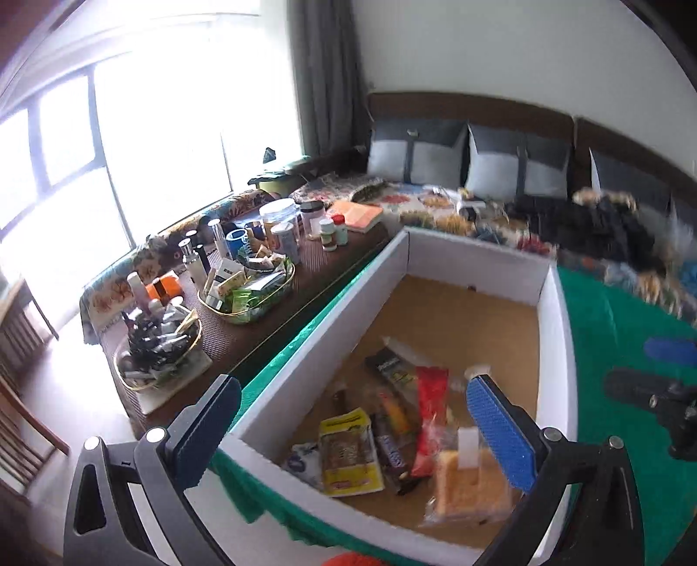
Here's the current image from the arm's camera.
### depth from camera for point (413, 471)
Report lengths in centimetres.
24.9

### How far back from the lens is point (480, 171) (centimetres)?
113.2

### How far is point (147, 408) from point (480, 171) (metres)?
1.550

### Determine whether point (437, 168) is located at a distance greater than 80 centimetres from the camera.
yes

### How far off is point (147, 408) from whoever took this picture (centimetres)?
38.8

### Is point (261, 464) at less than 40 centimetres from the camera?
yes

